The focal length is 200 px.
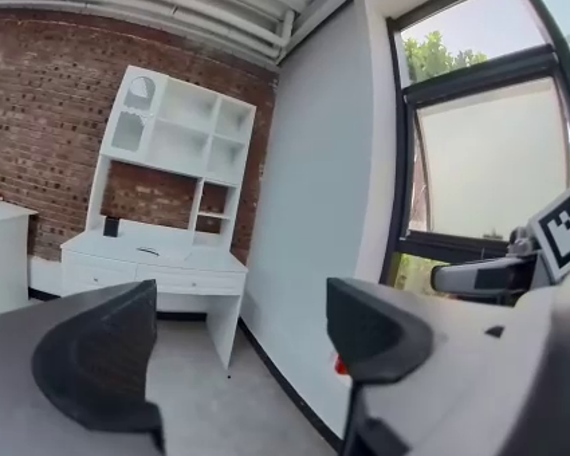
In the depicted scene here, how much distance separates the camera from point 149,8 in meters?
0.746

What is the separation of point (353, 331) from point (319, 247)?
111.8 cm

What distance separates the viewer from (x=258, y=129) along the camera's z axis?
1752 mm

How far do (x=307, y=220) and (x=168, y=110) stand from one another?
133.3 centimetres

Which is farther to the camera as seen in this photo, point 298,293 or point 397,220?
point 298,293

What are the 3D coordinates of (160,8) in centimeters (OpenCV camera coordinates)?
(-91.7, -167.7, 78.6)

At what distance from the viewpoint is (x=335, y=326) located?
94 millimetres

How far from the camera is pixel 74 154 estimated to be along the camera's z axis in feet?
3.128

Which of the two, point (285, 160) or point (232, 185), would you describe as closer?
point (232, 185)

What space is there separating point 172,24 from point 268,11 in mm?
910

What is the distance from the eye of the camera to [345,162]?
3.463ft

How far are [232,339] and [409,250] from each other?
1169 mm

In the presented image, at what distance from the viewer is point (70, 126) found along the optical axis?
2.870ft

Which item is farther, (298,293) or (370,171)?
(298,293)

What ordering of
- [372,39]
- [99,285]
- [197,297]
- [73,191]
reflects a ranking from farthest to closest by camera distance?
[197,297] > [73,191] > [372,39] > [99,285]

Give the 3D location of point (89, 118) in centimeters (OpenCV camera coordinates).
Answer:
(-148.7, -77.0, 94.5)

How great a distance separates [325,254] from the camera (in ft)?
3.748

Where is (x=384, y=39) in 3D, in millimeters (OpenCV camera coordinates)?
(729, -1174, 938)

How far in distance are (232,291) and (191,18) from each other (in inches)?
81.51

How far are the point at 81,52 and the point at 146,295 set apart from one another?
219.9cm

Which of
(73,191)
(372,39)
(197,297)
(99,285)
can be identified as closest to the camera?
(99,285)

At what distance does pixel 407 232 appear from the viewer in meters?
1.064

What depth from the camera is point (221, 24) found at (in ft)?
3.513
